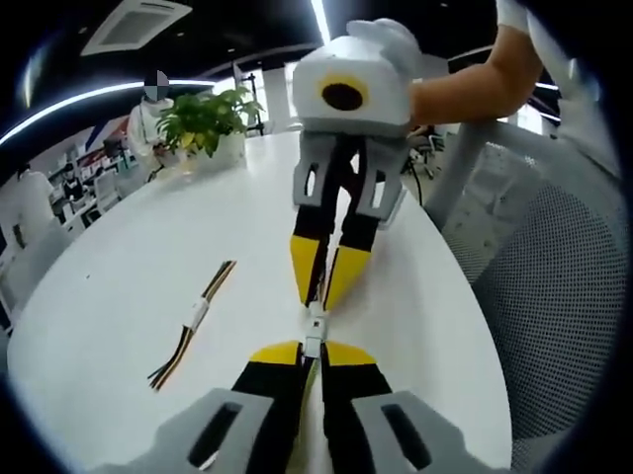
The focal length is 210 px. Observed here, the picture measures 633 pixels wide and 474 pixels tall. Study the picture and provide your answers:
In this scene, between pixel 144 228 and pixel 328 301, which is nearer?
pixel 328 301

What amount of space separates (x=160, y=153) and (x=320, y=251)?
149.9 centimetres

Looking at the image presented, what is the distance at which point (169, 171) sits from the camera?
1.881ft

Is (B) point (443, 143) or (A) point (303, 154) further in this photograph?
(B) point (443, 143)

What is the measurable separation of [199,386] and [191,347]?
0.038 m

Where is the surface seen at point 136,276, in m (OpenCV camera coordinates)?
(-0.252, 0.044, 0.216)

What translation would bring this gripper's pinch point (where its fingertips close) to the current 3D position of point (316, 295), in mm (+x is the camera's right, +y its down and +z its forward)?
(4, -13, 28)

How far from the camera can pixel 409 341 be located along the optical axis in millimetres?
130

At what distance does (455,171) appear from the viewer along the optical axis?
0.776ft

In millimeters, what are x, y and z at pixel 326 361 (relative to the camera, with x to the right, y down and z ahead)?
(6, 52, 82)

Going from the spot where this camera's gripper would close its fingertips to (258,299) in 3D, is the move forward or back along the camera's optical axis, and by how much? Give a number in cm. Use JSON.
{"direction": "forward", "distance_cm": 5.4}

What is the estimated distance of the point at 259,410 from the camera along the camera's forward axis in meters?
0.047

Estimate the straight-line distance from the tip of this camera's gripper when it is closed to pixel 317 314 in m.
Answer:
0.020

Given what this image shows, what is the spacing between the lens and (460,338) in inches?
4.77

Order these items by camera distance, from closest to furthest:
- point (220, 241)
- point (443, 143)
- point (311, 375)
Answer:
point (311, 375), point (220, 241), point (443, 143)

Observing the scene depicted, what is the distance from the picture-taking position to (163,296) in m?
0.184

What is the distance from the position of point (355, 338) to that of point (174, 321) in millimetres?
164

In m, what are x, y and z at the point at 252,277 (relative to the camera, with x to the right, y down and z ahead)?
(-0.062, 0.033, 0.202)

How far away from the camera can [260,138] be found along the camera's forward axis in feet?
4.849

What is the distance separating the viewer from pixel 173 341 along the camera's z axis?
0.139 m

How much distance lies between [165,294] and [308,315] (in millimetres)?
163

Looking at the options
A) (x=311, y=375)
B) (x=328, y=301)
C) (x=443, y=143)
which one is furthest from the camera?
(x=443, y=143)

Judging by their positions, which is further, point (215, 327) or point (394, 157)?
point (215, 327)

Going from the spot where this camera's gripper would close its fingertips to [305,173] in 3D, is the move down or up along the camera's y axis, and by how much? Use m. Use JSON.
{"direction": "up", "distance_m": 0.104}

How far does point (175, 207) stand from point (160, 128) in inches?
15.72

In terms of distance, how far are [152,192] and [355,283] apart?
2.847 ft

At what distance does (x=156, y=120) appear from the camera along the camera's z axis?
947 millimetres
